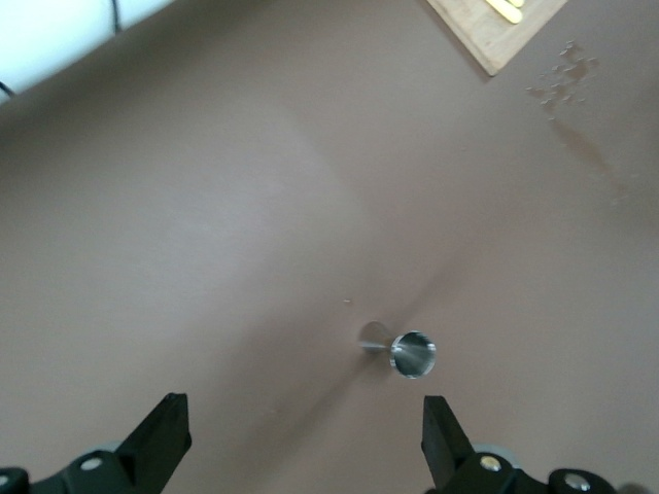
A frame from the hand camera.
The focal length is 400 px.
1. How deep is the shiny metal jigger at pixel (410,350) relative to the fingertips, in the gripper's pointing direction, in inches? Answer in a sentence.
The shiny metal jigger at pixel (410,350) is 9.7in ahead.
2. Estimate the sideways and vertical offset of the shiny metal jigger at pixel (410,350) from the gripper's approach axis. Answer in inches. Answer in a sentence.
Aligning the claw with the shiny metal jigger at pixel (410,350) in the gripper frame takes 3.6in to the right and 2.5in down.
